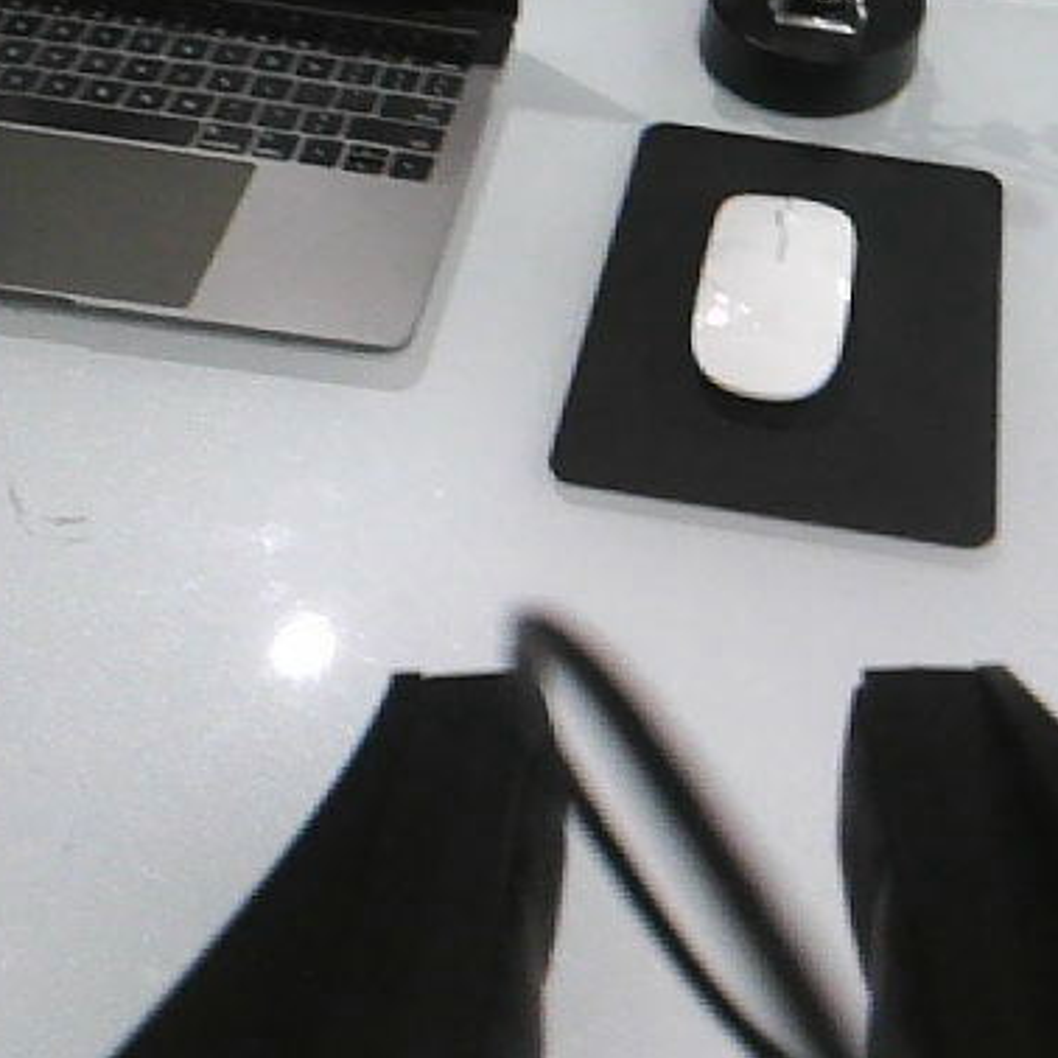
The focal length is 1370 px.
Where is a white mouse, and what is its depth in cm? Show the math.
Position in the image: (773, 292)
Edge pixels: (698, 282), (849, 312)
Size in the image = sqrt((849 - 698)^2 + (312 - 282)^2) = 154 px
Real size ≈ 5.9 cm
Depth = focal length * real size / size in the image = 1370 * 5.9 / 154 = 52.5 cm
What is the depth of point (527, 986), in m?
0.087
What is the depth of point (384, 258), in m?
0.547
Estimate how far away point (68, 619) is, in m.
0.447
